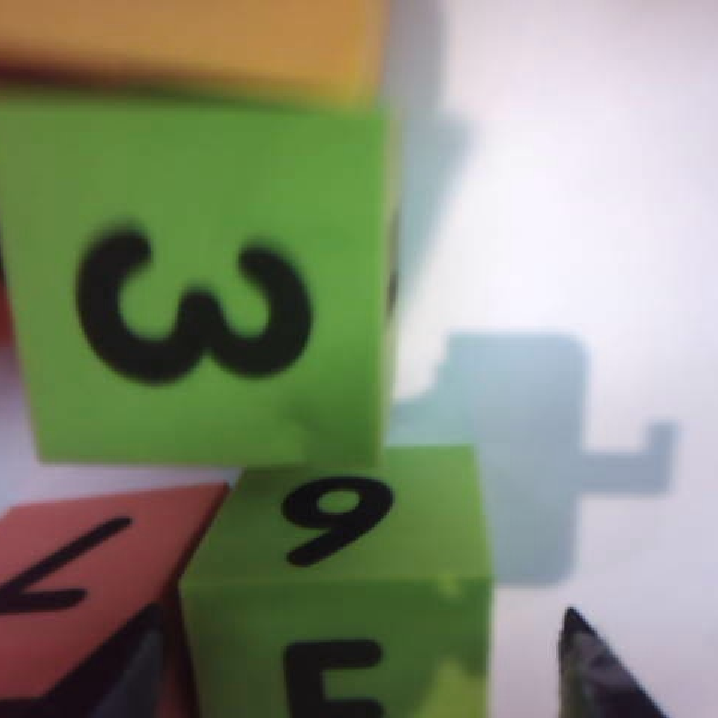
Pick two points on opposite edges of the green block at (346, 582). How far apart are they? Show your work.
Real span: about 5.1 cm
Edges: (181, 582), (491, 582)
Apparent span = 491 - 181 = 310 px
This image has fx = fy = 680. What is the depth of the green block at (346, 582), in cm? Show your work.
Depth = focal length * real span / apparent span = 680 * 5.1 / 310 = 11.2 cm
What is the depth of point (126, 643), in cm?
8.4
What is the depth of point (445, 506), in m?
0.131
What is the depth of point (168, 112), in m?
0.085
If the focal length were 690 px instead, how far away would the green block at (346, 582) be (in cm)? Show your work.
Depth = focal length * real span / apparent span = 690 * 5.1 / 310 = 11.4 cm
